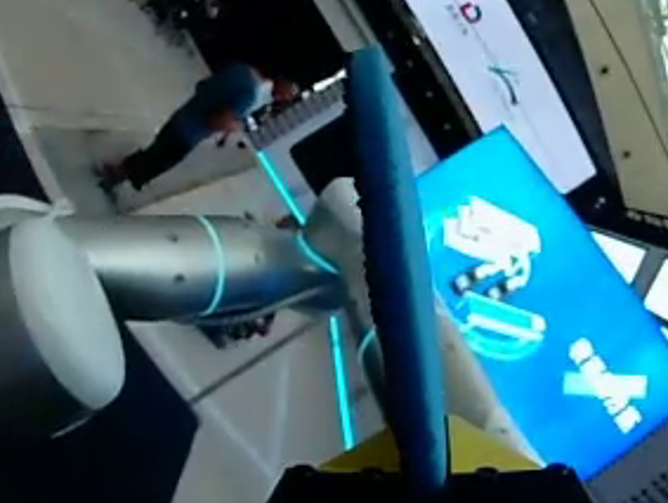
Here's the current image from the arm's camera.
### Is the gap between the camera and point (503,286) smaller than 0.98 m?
no

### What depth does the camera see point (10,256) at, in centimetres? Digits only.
17.9

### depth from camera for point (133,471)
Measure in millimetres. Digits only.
725

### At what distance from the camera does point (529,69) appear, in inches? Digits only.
232.8

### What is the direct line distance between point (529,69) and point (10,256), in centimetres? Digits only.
676.7

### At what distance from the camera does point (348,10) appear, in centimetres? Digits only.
628.4

